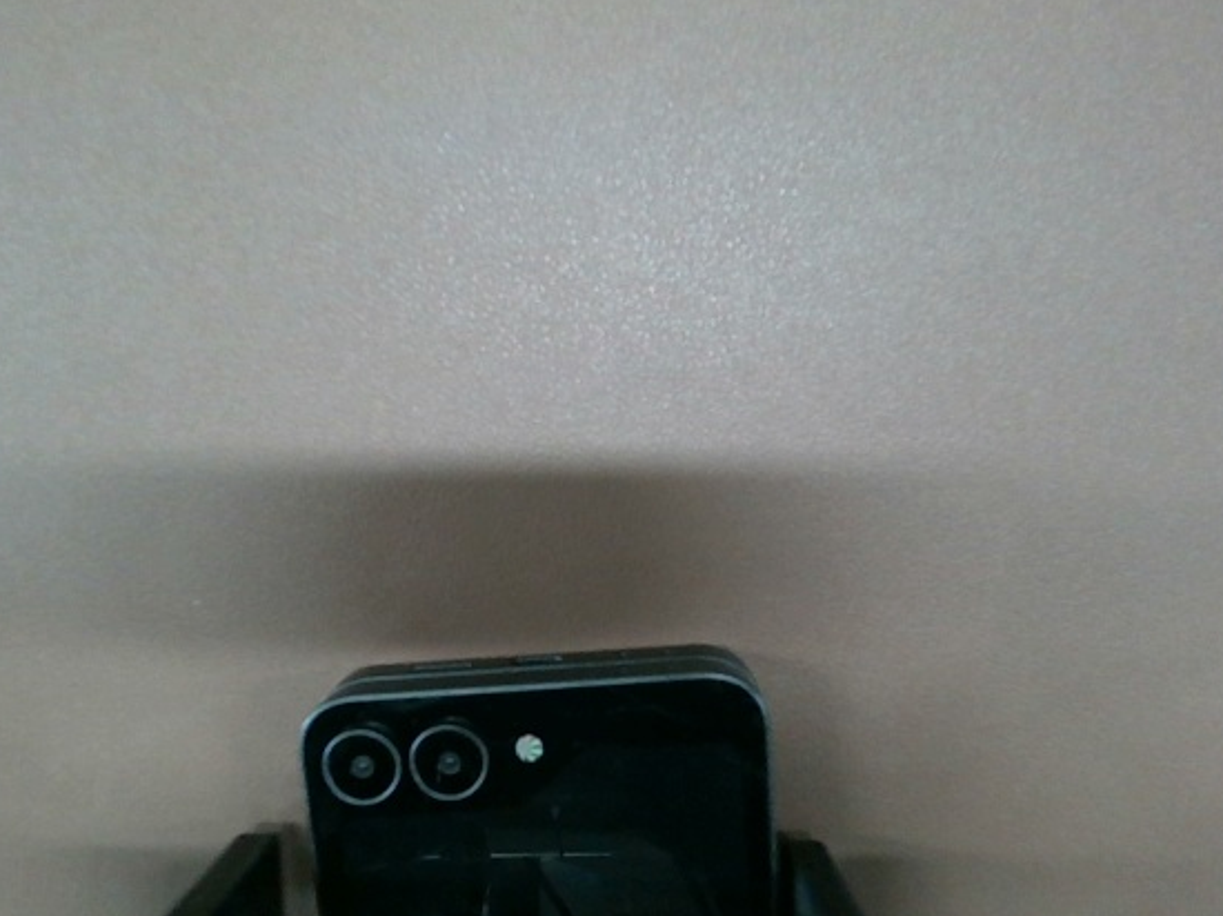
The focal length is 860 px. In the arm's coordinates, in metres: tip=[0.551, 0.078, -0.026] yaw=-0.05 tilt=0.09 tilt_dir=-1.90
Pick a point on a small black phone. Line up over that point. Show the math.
Small black phone: at (543, 825)
Spot straight below the gripper: (533, 860)
Error right in the image ≈ 0.005 m
Error up in the image ≈ 0.023 m
Image right, in the arm's axes = (cos(yaw), sin(yaw)) = (cos(-0.05), sin(-0.05)) = (0.999, -0.050)
Image up, in the arm's axes = (-sin(yaw), cos(yaw)) = (0.050, 0.999)
Move = error right * image right + error up * image up = 0.005 * (0.999, -0.050) + 0.023 * (0.050, 0.999) = (0.006, 0.023) m
Goal = tip + move = (0.551, 0.078) + (0.006, 0.023) = (0.557, 0.101) m
Length of the move = sqrt(0.006^2 + 0.023^2) = 0.024 m
Lined up already (within 0.02 m)? 0.024 >= 0.02, so no
